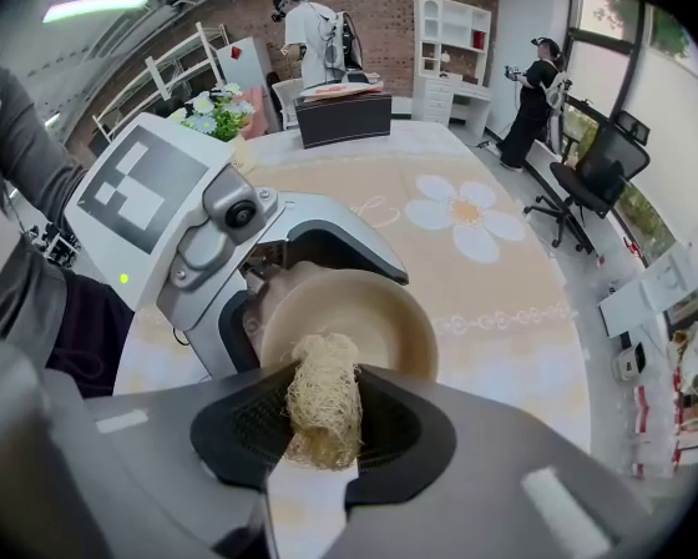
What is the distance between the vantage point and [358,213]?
0.246 meters

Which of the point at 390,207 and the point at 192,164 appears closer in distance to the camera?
the point at 192,164

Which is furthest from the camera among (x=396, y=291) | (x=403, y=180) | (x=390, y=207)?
(x=403, y=180)

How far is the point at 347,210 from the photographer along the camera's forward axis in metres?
0.133

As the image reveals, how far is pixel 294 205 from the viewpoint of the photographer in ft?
0.393

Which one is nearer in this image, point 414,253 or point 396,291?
point 396,291

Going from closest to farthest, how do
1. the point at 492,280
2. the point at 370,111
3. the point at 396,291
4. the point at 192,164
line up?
the point at 192,164 < the point at 396,291 < the point at 492,280 < the point at 370,111

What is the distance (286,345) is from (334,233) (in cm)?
9.3

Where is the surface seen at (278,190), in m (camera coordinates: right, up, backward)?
(-0.120, 0.155, -0.290)

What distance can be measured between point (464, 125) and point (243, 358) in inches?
154.92

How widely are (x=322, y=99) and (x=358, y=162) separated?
0.546ft

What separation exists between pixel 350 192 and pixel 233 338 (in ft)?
0.827

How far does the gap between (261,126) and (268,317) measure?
2835 millimetres

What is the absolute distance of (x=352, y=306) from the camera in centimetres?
15.5

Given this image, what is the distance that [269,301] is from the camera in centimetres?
19.0

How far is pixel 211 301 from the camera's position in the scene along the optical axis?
0.091 m

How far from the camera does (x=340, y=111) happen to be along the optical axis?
0.307 metres

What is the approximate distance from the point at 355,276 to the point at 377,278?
0.016 m

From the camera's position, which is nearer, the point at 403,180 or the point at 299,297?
the point at 299,297

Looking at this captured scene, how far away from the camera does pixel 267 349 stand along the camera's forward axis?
0.414ft

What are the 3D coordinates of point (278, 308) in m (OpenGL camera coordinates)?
(-0.053, -0.023, -0.135)

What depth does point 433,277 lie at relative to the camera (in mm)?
195

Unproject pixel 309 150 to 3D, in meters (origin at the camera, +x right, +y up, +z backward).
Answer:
(-0.082, 0.287, -0.359)
